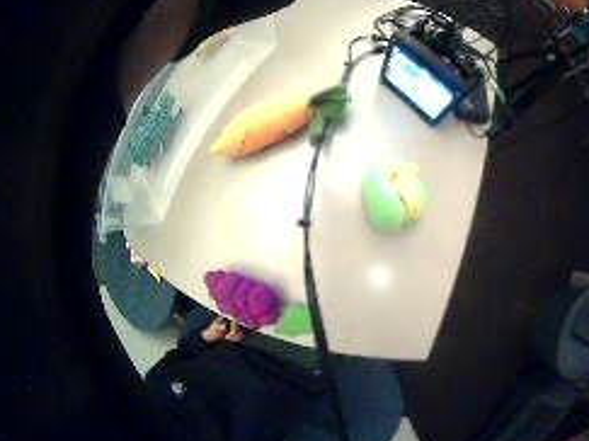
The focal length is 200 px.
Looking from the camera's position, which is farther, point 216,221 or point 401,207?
point 216,221

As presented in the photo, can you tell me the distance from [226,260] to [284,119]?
0.228 m

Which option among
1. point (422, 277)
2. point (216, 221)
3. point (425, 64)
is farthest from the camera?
point (216, 221)

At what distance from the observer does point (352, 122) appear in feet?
0.896

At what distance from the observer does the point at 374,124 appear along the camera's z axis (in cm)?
26.2

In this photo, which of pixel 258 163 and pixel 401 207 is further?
pixel 258 163

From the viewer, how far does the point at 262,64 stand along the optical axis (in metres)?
0.331

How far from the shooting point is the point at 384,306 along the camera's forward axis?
25.0 centimetres

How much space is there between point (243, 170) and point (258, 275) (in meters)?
0.160

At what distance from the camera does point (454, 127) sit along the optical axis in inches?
8.72

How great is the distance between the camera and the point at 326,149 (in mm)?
283

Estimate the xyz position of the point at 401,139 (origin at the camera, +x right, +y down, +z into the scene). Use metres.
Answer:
(0.150, -0.123, 0.248)

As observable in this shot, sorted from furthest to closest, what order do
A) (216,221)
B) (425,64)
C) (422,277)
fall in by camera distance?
1. (216,221)
2. (422,277)
3. (425,64)

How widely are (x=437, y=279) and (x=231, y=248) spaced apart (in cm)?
31.9

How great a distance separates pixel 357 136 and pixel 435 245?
0.201 metres

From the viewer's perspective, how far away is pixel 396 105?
0.829ft

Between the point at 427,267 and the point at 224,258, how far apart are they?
0.316 meters

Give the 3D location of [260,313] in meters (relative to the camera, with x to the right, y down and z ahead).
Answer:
(-0.048, 0.105, 0.221)

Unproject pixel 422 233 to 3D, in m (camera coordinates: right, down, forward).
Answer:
(0.176, 0.022, 0.236)

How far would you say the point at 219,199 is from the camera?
1.096ft

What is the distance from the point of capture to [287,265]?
0.289 m

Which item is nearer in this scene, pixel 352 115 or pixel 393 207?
pixel 393 207

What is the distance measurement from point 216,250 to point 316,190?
19.6 centimetres
